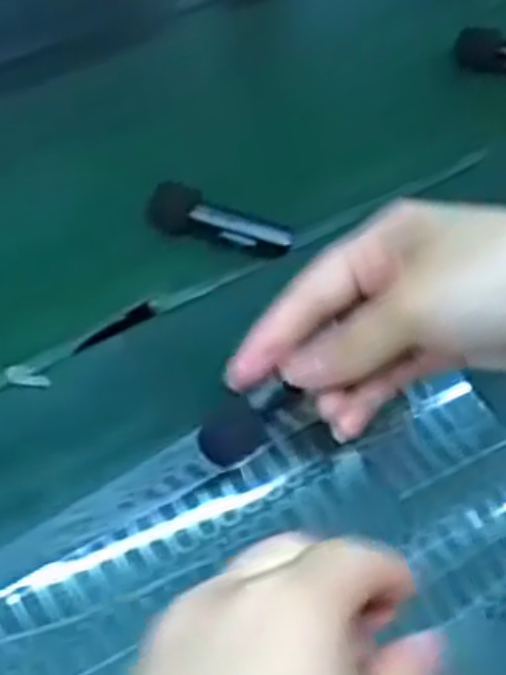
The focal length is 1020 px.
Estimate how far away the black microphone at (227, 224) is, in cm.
44.2
